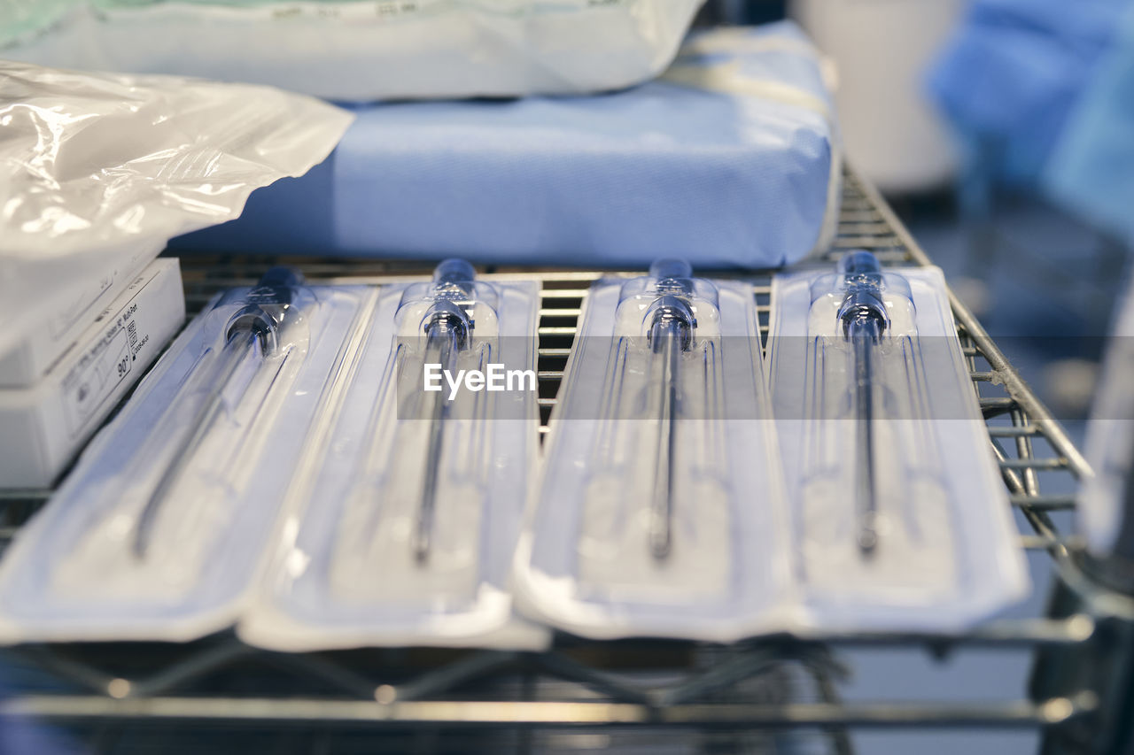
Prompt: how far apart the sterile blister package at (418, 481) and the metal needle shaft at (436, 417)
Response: About 0.039 meters

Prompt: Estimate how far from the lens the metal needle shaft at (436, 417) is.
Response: About 0.521 meters

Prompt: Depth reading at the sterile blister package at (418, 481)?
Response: About 0.489 meters

